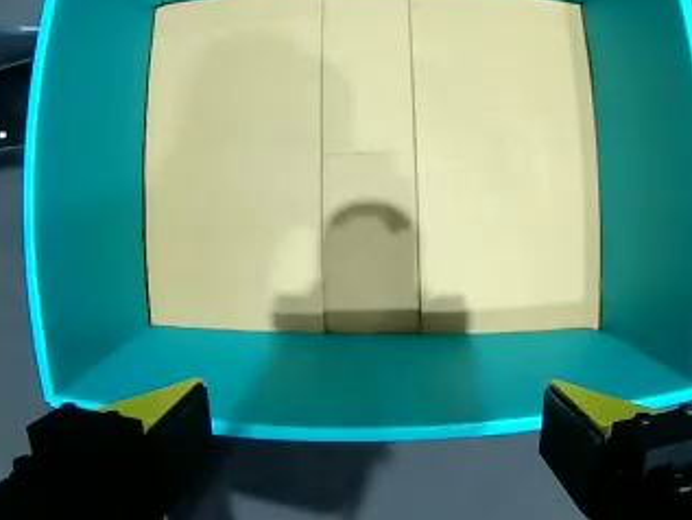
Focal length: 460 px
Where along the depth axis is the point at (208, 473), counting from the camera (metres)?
Roughly 0.366 metres from the viewpoint.
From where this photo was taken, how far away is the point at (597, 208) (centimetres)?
Looks like 31.8 centimetres.
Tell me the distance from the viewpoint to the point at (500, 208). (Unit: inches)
Roughly 12.7 inches.
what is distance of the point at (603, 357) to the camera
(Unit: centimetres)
It's 25.9 centimetres away.
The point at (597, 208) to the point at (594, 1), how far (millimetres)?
Looks like 165 millimetres.
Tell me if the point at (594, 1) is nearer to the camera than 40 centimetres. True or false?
true
